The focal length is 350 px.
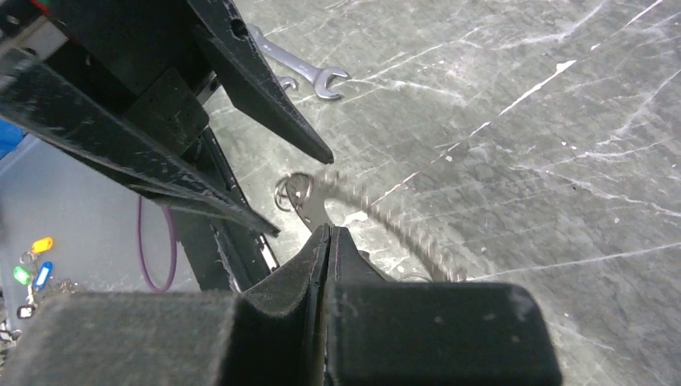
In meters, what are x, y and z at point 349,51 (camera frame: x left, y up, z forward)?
(-0.004, 0.197, 0.490)

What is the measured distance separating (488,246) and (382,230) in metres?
0.12

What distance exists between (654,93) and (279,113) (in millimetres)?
403

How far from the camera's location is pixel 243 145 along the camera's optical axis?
51.8 cm

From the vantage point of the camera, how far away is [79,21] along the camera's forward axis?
128 mm

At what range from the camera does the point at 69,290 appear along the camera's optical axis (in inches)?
22.39

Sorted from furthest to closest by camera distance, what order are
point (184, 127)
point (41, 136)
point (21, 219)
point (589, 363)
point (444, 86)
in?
point (21, 219)
point (444, 86)
point (589, 363)
point (184, 127)
point (41, 136)

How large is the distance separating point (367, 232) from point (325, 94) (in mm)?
199

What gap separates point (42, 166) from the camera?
660 mm

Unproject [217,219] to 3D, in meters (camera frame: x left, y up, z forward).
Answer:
(0.186, -0.041, 0.499)

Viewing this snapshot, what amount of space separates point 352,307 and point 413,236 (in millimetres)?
389

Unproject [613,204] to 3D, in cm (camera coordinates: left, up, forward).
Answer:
(-27.2, -1.4, 35.2)

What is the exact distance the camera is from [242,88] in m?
0.18

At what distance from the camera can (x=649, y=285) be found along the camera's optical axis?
1.082ft

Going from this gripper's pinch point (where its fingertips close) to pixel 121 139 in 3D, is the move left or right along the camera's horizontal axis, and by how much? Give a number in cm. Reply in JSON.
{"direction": "left", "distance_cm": 8.4}

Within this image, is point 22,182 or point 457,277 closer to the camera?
point 457,277

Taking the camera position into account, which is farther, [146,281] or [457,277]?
[146,281]

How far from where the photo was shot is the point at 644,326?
325 millimetres

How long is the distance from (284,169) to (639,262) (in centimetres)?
41.4

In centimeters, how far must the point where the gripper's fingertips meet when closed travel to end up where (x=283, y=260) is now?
32.8

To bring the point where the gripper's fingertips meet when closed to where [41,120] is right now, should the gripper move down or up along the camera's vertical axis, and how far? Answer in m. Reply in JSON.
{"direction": "up", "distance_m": 0.043}

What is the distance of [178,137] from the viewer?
0.20 m

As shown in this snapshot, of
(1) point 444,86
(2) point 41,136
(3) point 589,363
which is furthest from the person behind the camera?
(1) point 444,86

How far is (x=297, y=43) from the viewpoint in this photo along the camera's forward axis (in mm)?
522

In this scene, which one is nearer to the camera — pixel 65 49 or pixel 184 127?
pixel 65 49

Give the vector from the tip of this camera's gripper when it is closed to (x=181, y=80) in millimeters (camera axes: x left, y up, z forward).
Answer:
(80, 76, 29)

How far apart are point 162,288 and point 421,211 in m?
0.39
